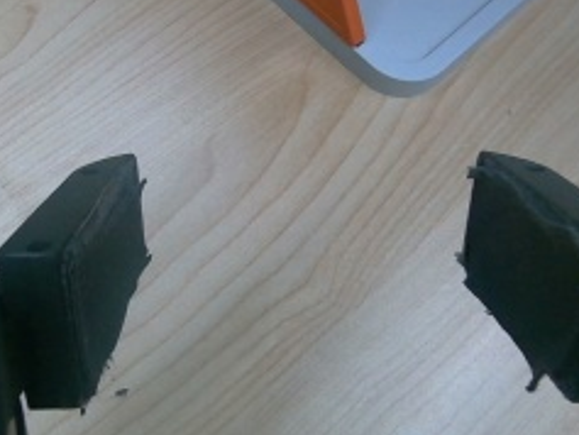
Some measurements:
Query: I need to know if the spot at <111, 101> is closer than 0.1m to the camera.
Result: no
Query: How far into the scene is the spot at <223, 406>, counting from the camera? Answer in m. Just the number.
Result: 0.18
Query: Give an estimate of the distance between the spot at <150, 57> and the spot at <255, 331>. Answer in m. Just the number.
Result: 0.12
Query: Is it the spot at <453, 426> or the spot at <150, 57> that's farther from the camera?
Result: spot at <150, 57>
